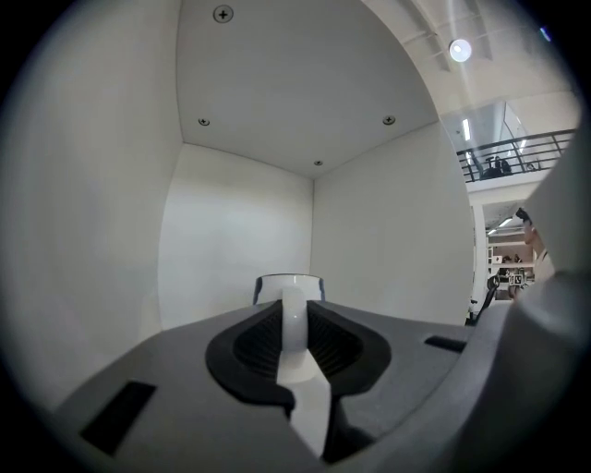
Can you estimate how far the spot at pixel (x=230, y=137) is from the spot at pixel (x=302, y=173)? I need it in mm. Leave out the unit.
147
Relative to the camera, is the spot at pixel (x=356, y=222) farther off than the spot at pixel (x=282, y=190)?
No.
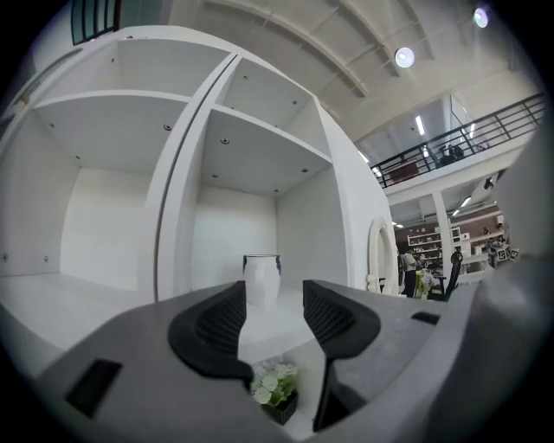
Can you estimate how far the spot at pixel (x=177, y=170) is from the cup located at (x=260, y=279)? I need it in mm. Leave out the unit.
206
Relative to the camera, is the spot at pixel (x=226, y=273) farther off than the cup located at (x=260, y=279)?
Yes.
